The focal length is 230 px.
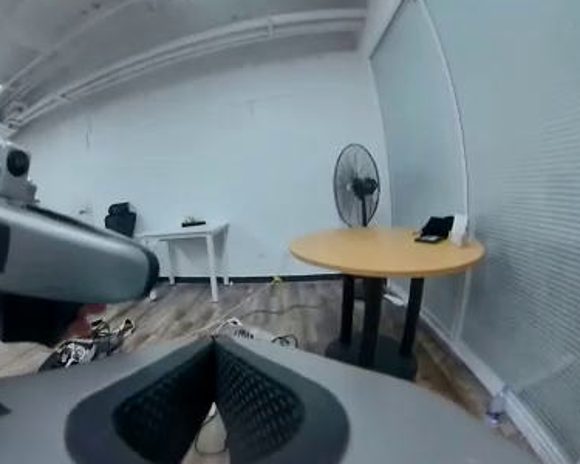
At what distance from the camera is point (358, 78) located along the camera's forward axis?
93.36 inches

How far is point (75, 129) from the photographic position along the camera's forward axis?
224.1 centimetres

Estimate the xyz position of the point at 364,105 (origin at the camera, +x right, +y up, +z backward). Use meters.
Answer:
(0.864, 1.339, -2.413)

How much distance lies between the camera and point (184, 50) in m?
1.854

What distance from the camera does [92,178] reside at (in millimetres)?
2387

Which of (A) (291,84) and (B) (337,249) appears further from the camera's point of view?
(A) (291,84)

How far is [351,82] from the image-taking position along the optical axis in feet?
7.815

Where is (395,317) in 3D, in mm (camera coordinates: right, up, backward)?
(872, -683, -1872)

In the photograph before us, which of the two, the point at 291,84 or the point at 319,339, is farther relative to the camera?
the point at 291,84

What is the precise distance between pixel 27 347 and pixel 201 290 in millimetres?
1823

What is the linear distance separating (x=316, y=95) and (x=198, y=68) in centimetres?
143.2

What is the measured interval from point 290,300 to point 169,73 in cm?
300.9

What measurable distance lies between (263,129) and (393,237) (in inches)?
71.25

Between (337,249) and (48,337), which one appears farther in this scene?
(337,249)

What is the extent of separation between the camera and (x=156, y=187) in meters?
2.482

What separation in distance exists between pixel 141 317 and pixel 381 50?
10.894ft

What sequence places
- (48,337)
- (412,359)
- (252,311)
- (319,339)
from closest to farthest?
(48,337) < (412,359) < (319,339) < (252,311)

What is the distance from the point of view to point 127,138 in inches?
92.27

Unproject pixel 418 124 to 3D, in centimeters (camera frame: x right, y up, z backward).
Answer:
(100.9, 78.2, -166.9)

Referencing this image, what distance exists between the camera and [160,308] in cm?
195.3

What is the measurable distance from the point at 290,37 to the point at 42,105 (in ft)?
11.420

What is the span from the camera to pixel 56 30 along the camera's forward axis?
1.226 m

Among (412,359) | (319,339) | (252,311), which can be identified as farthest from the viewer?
(252,311)
